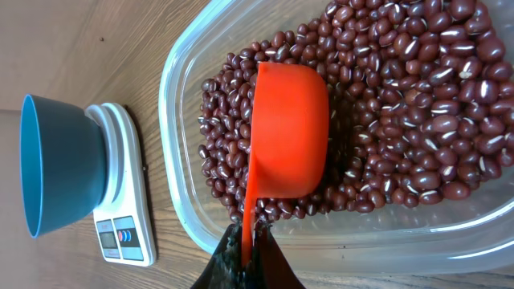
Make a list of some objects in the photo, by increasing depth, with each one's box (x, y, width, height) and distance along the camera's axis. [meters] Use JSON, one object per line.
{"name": "red bean", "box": [476, 38, 30, 25], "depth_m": 0.080}
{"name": "red bean", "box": [475, 80, 24, 24], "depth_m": 0.081}
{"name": "red bean", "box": [475, 135, 31, 19], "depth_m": 0.081}
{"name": "red bean", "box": [479, 156, 22, 23], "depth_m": 0.081}
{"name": "red bean", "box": [457, 164, 22, 18], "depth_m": 0.084}
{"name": "red bean", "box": [442, 181, 29, 19], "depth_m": 0.086}
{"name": "red bean", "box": [435, 147, 23, 18], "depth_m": 0.087}
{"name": "red bean", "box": [434, 115, 25, 17], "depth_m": 0.087}
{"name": "red bean", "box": [428, 67, 26, 20], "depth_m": 0.087}
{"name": "red bean", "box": [428, 11, 24, 22], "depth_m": 0.088}
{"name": "red bean", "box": [412, 172, 29, 17], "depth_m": 0.090}
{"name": "red bean", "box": [419, 190, 24, 15], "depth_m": 0.091}
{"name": "red bean", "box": [404, 193, 15, 15], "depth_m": 0.094}
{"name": "red bean", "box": [355, 201, 20, 12], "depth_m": 0.107}
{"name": "clear plastic container", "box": [159, 0, 355, 275], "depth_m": 0.114}
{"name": "blue bowl", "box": [20, 95, 86, 143], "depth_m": 0.262}
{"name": "white kitchen scale", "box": [86, 103, 71, 164], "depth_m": 0.327}

